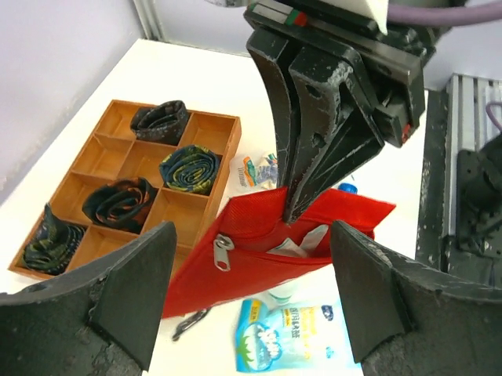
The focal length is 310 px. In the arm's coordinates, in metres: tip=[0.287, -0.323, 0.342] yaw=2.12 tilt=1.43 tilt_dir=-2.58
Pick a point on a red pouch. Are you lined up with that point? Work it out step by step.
Red pouch: pixel (249, 219)
Spot straight below the gripper: (257, 256)
Offset right in the image ≈ -0.002 m
Offset up in the image ≈ 0.013 m
Image right, in the arm's axes = (cos(yaw), sin(yaw)) = (cos(2.12), sin(2.12)) = (-0.522, 0.853)
Image up, in the arm's axes = (-sin(yaw), cos(yaw)) = (-0.853, -0.522)
Move = offset right * image right + offset up * image up = -0.002 * (-0.522, 0.853) + 0.013 * (-0.853, -0.522) = (-0.010, -0.008) m
Goal = tip + move = (0.287, -0.323) + (-0.010, -0.008) = (0.277, -0.331) m
Distance to move = sqrt((-0.010)^2 + (-0.008)^2) = 0.013 m
Lined up (within 0.02 m)? 0.013 < 0.02, so yes
